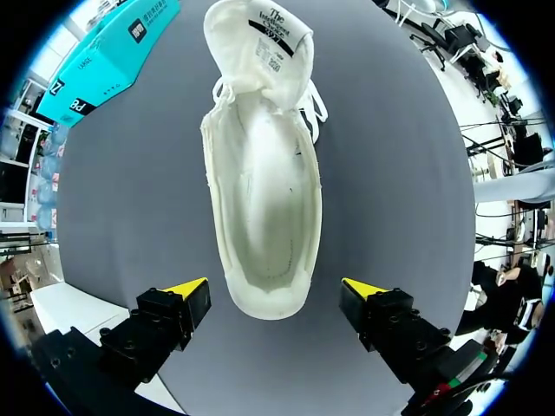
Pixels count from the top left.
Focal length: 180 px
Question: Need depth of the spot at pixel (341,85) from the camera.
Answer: 21.0 cm

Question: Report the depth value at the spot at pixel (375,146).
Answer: 20.8 cm

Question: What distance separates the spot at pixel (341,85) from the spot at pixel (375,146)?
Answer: 10.6 cm

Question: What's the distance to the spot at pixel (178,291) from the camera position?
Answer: 8.0 cm

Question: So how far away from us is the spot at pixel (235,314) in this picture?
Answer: 19.8 cm

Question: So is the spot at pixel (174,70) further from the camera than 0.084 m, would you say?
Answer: yep

